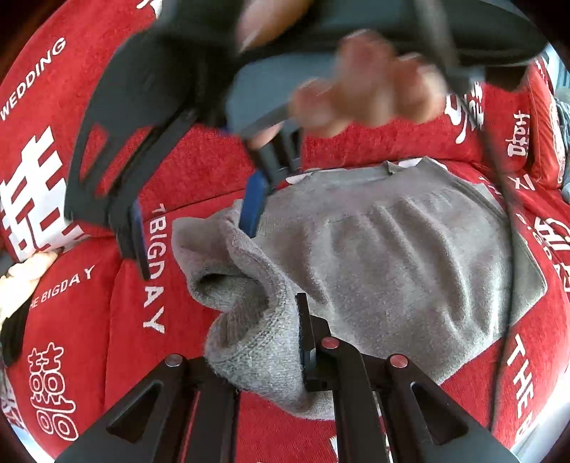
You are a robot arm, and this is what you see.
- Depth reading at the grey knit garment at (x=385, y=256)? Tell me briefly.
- Looks like 204 millimeters.
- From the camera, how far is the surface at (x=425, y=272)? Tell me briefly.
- About 184 millimeters.
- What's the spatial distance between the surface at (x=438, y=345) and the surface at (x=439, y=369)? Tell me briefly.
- Roughly 22 millimeters.
